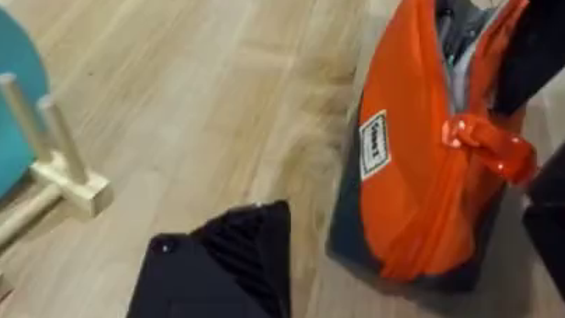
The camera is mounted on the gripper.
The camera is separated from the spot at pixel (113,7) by 40.8 cm.
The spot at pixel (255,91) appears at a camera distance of 35.2 cm.
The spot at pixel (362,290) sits 25.5 cm from the camera.
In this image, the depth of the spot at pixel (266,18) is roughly 41.2 cm.
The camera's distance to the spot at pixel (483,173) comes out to 21.6 cm.
